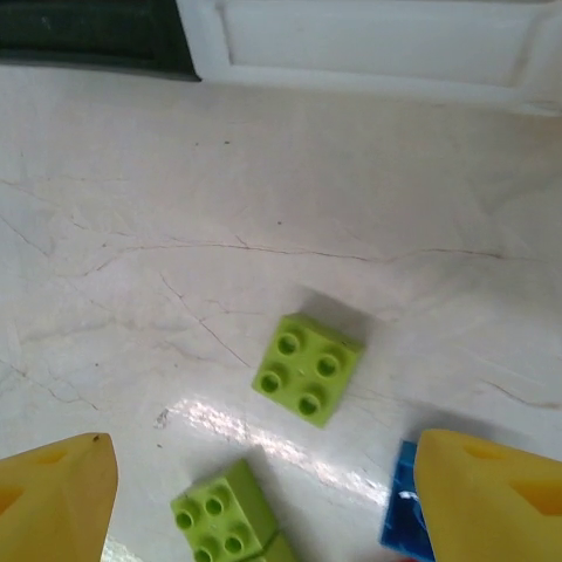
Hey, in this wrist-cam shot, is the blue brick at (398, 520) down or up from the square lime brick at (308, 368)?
down
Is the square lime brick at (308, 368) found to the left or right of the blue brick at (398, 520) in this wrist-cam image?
left
